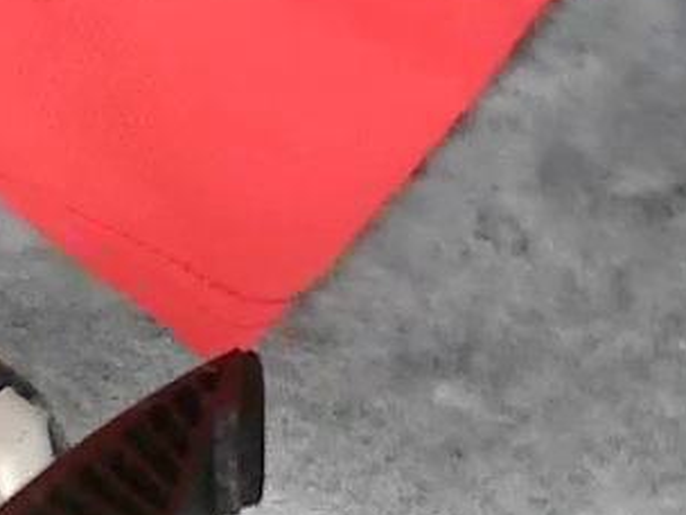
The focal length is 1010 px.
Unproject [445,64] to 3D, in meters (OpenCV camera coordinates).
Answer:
(0.015, -0.028, 0.148)

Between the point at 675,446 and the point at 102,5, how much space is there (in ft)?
0.403

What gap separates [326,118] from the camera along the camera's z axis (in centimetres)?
15.7

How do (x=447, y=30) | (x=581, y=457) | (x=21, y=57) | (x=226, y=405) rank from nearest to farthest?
(x=226, y=405) < (x=447, y=30) < (x=21, y=57) < (x=581, y=457)

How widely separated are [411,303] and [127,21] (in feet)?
0.220

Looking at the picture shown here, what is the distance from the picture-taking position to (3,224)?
7.44 inches

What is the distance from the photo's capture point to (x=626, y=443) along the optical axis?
18.4 cm

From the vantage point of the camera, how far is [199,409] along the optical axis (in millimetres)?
120

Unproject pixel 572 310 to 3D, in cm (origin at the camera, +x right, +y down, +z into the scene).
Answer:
(3.8, 0.9, 17.0)

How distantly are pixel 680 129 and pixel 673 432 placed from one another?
0.059 m

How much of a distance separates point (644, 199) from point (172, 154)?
0.248ft

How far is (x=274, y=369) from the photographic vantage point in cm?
19.4

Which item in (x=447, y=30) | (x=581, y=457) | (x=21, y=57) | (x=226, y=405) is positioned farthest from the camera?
(x=581, y=457)

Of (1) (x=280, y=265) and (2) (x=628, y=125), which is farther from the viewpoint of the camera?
(1) (x=280, y=265)

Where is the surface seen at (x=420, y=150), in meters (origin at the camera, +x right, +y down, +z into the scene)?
(0.012, -0.017, 0.157)

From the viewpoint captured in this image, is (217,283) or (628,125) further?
(217,283)

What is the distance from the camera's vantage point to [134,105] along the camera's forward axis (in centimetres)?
16.4

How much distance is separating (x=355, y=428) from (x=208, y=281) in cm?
4.2

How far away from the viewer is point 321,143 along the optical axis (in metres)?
0.160

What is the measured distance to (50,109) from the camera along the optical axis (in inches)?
6.65

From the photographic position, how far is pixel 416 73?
15.0 centimetres
